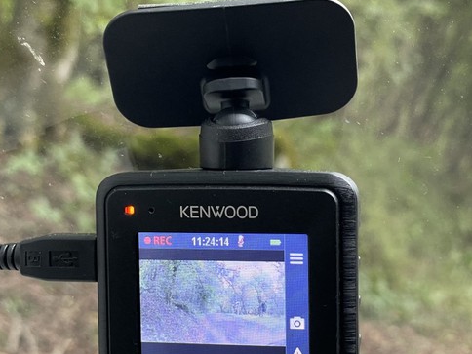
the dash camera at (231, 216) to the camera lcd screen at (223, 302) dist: 0.8 in
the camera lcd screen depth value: 9.4 in
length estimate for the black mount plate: 2.3 in
